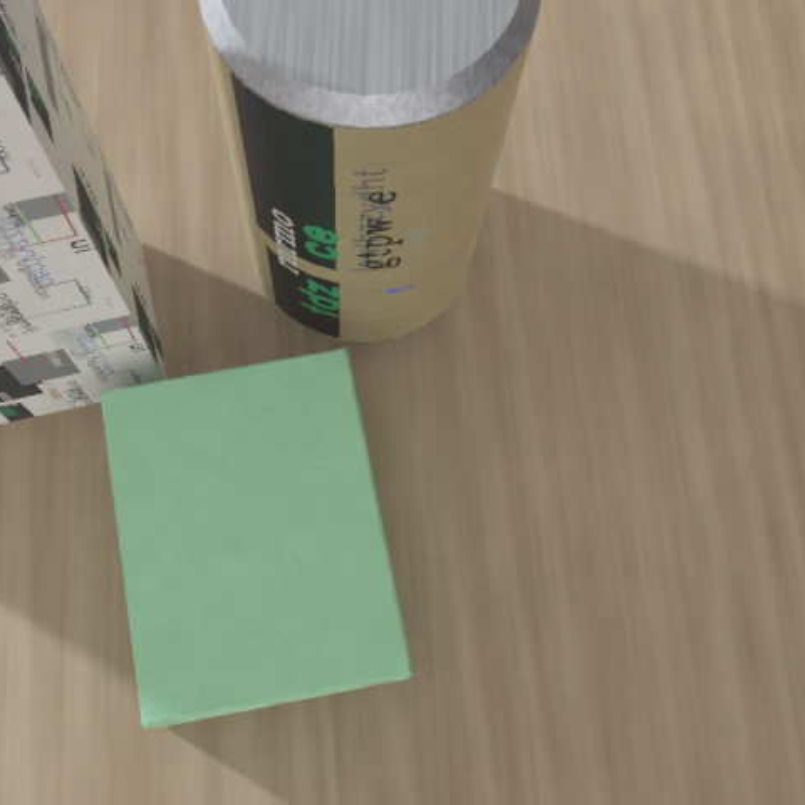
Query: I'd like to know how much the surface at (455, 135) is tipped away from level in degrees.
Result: 90°
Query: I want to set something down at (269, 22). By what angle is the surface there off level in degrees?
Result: 0°
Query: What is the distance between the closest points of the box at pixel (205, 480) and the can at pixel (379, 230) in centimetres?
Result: 1.1 centimeters
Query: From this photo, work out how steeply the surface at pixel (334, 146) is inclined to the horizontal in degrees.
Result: 90°
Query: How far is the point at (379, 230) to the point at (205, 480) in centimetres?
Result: 7.8 centimeters
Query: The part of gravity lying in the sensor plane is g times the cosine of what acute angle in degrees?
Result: 73°
